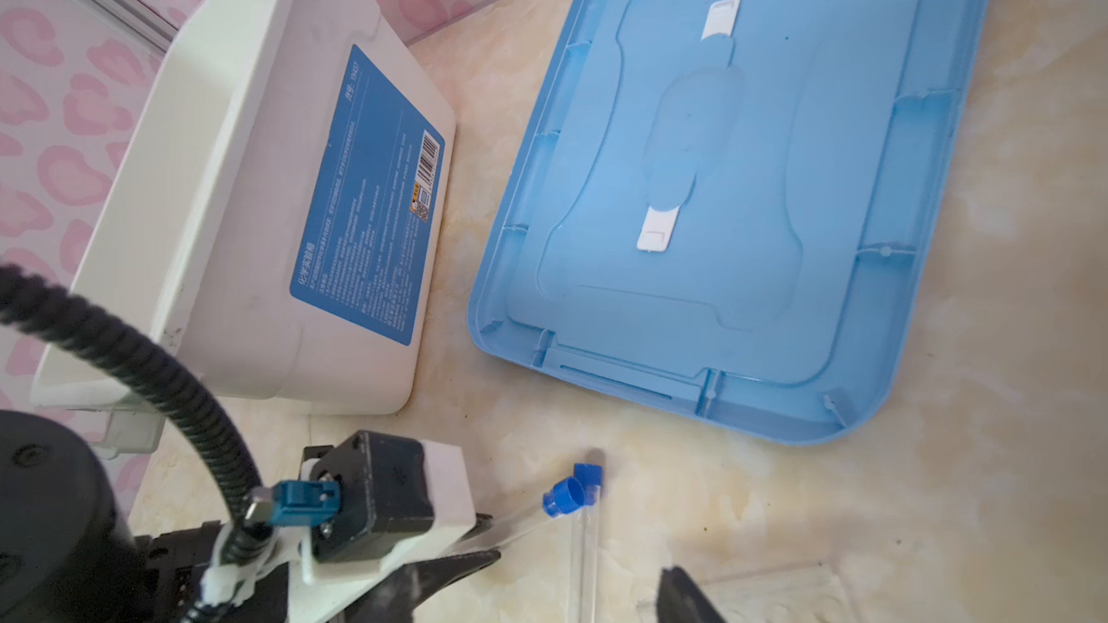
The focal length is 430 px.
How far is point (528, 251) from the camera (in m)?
0.31
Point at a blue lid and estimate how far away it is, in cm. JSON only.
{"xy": [700, 274], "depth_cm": 23.8}
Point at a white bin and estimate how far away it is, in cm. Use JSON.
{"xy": [273, 276], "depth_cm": 24.4}
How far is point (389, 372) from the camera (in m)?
0.32
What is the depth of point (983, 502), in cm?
16.0
